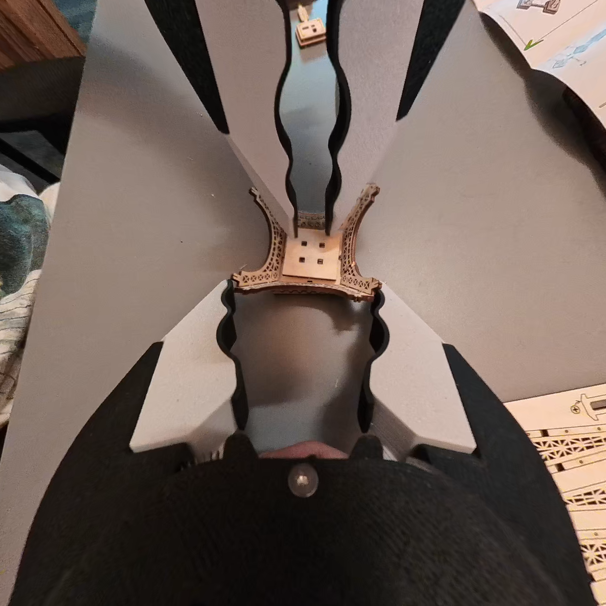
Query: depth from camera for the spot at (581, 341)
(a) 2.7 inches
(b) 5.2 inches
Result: (b) 5.2 inches
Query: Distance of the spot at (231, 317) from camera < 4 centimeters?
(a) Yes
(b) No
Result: (b) No
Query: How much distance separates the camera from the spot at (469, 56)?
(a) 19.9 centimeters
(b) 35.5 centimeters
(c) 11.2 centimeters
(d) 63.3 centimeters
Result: (a) 19.9 centimeters
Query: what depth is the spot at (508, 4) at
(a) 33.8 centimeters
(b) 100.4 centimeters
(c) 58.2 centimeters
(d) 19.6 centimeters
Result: (d) 19.6 centimeters
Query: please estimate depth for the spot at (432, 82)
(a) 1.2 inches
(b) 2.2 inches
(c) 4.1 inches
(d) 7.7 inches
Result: (d) 7.7 inches
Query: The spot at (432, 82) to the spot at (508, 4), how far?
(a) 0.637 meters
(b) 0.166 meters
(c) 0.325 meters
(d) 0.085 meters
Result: (d) 0.085 meters
